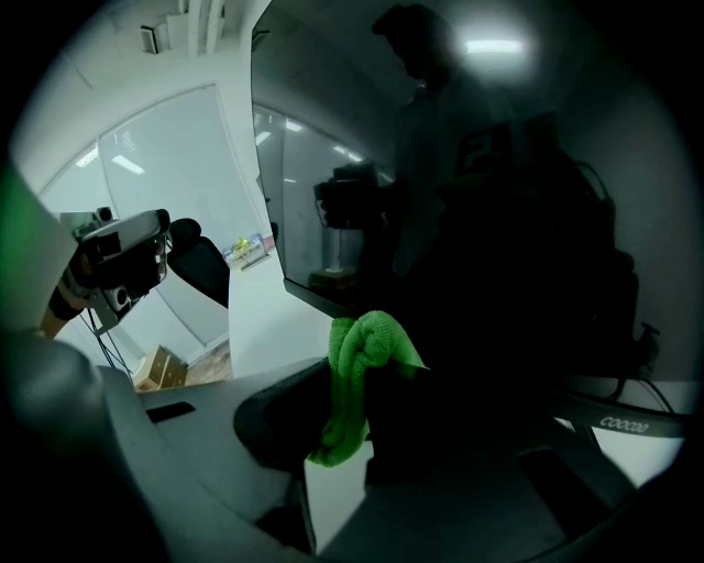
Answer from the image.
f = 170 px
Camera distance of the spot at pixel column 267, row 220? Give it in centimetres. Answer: 149.3 centimetres
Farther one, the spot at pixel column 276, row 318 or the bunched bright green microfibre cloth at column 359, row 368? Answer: the spot at pixel column 276, row 318
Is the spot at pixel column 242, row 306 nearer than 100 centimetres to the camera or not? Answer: yes
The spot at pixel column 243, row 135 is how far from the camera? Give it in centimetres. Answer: 107.6 centimetres
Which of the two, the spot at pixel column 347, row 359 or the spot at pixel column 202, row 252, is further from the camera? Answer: the spot at pixel column 202, row 252
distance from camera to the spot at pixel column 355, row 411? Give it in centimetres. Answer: 8.8 centimetres
